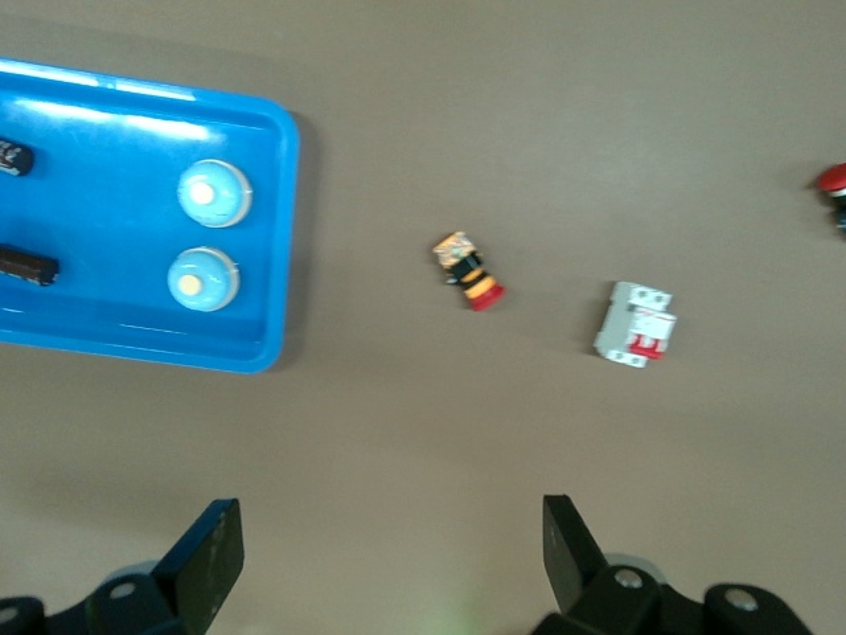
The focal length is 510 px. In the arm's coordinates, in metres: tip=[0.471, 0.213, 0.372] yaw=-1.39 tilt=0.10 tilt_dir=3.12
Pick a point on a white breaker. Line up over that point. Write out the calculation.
White breaker: at (632, 338)
Where the gripper would land: (418, 301)
Error right in the image ~ 0.200 m
Error up in the image ~ -0.025 m
Image right, in the arm's axes = (cos(yaw), sin(yaw)) = (cos(-1.39), sin(-1.39)) = (0.180, -0.984)
Image up, in the arm's axes = (-sin(yaw), cos(yaw)) = (0.984, 0.180)
Move = error right * image right + error up * image up = 0.200 * (0.180, -0.984) + (-0.025) * (0.984, 0.180) = (0.011, -0.201) m
Goal = tip + move = (0.471, 0.213) + (0.011, -0.201) = (0.482, 0.012) m
Distance to move = sqrt(0.011**2 + (-0.201)**2) = 0.201 m
Already lined up (within 0.02 m)? 0.201 >= 0.02, so no
